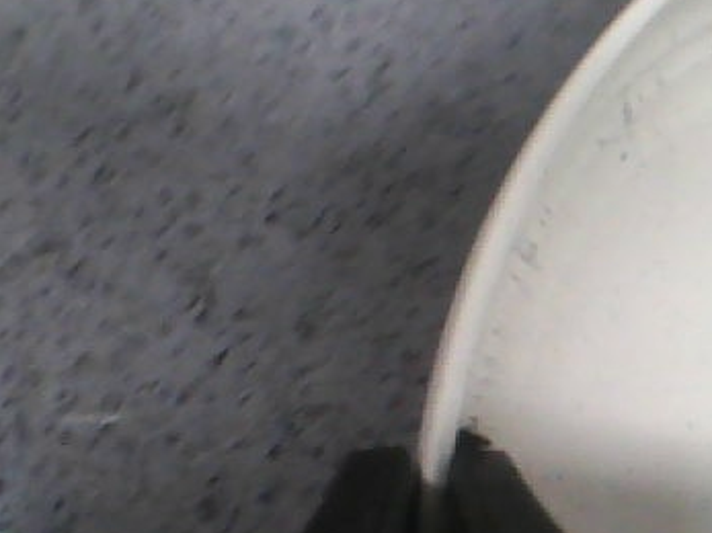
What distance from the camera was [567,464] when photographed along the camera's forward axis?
150mm

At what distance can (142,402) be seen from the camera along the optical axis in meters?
0.184

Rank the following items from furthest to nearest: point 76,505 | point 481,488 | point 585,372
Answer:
point 76,505, point 585,372, point 481,488

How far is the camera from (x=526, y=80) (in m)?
0.201

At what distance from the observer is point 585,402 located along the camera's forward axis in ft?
0.498

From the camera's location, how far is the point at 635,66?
152 millimetres

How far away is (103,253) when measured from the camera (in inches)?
7.30

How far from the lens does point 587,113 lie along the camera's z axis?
5.89 inches

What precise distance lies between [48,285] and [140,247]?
1.7cm

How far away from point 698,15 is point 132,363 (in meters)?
0.113

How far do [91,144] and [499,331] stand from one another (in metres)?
0.088

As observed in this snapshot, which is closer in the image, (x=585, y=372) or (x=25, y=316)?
(x=585, y=372)

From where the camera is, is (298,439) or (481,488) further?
(298,439)

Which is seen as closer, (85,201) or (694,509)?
(694,509)

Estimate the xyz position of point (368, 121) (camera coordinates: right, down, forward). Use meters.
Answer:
(0.002, -0.028, 0.196)

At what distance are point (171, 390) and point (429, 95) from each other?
0.246ft

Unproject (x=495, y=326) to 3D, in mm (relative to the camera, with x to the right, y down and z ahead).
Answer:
(20, 9, 142)

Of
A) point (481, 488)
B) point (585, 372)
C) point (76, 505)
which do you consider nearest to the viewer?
point (481, 488)

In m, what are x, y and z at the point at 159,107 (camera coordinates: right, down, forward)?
(-0.036, -0.029, 0.190)

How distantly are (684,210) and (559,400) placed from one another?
0.040 meters

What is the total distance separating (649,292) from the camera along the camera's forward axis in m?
0.159

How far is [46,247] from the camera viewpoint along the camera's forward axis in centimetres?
18.4

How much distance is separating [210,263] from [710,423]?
3.67 inches
